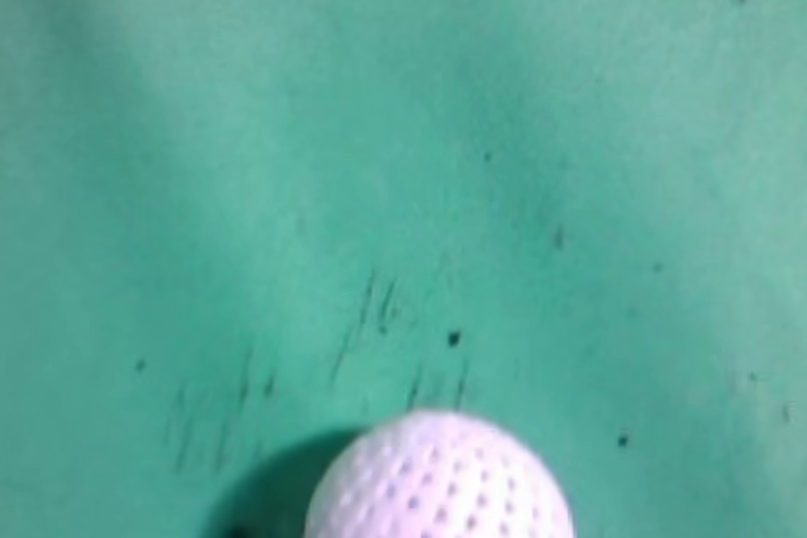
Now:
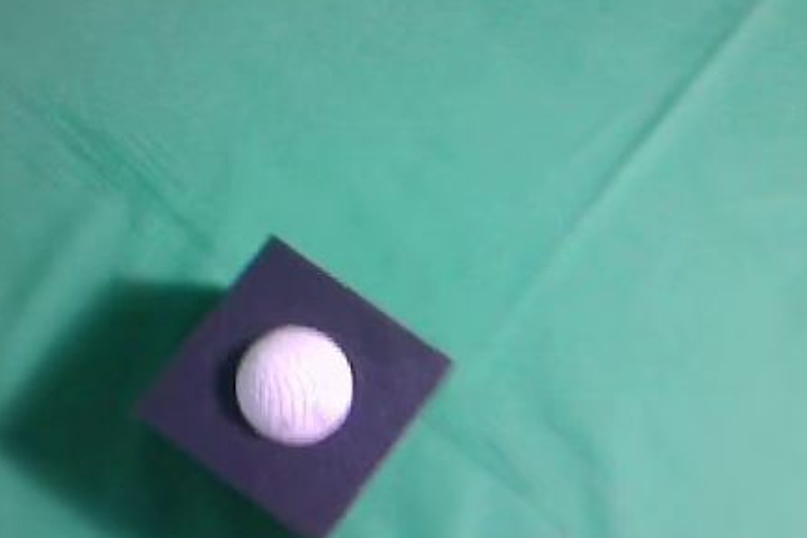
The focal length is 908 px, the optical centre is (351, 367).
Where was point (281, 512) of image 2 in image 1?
out of view
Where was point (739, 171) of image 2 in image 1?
out of view
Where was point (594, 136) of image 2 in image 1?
out of view
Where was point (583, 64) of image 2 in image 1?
out of view
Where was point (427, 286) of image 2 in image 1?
out of view
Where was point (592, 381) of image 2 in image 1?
out of view
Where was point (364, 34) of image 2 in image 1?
out of view
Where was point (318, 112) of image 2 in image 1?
out of view
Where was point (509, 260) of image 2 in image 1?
out of view
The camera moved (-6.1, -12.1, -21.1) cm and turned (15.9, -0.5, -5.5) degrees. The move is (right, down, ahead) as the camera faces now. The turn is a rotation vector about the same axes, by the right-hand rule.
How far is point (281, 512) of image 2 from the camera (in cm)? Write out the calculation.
In image 1: out of view, so can't triangulate
Estimated depth ≈ 31.3 cm
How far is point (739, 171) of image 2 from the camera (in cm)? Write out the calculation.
In image 1: out of view, so can't triangulate
Estimated depth ≈ 42.7 cm
